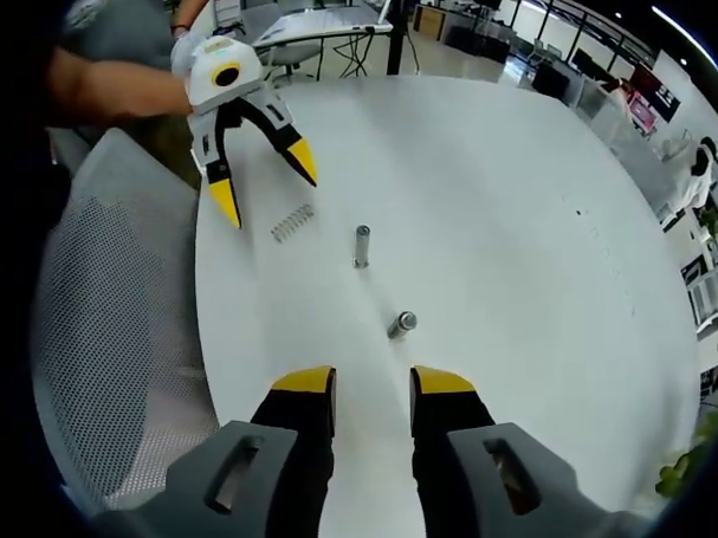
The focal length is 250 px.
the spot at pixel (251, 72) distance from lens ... 0.161 m
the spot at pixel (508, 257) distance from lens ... 0.268 m
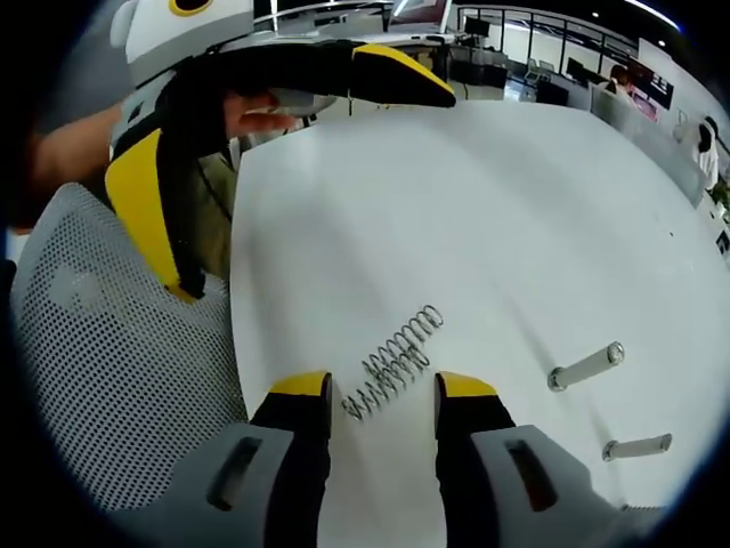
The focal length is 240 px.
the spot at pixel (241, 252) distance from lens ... 0.197 m
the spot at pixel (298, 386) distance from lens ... 0.092 m
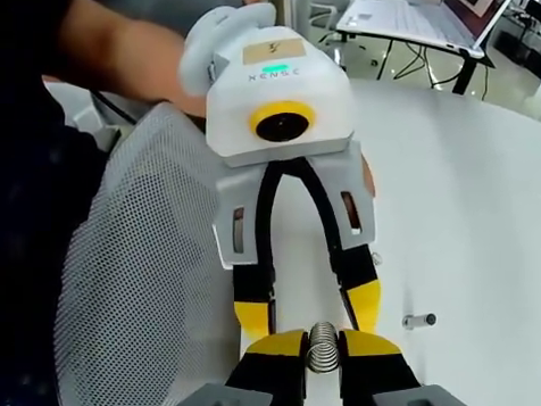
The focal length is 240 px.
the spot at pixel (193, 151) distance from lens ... 0.251 m
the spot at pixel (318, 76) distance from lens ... 0.079 m
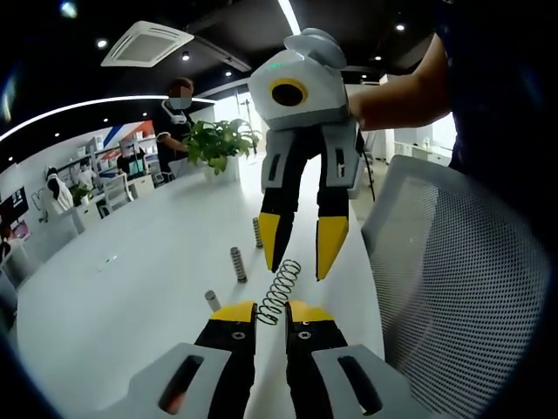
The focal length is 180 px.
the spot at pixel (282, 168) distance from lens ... 0.157 m
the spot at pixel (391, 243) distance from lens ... 0.258 m
